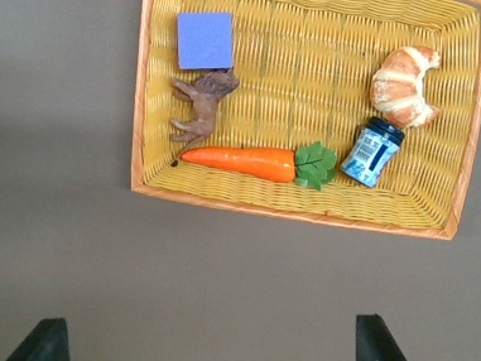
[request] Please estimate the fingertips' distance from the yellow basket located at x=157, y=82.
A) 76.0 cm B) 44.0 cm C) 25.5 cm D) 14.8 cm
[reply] B) 44.0 cm
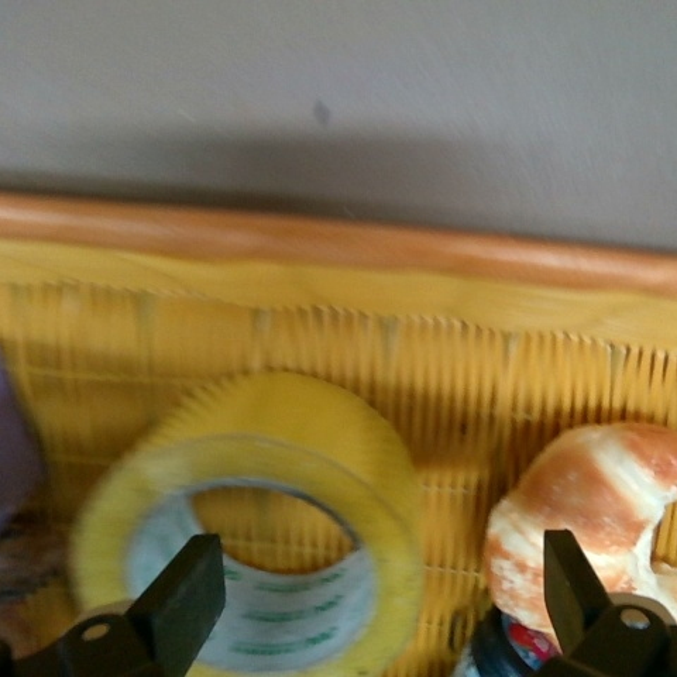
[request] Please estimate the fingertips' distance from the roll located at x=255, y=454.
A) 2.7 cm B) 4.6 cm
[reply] B) 4.6 cm
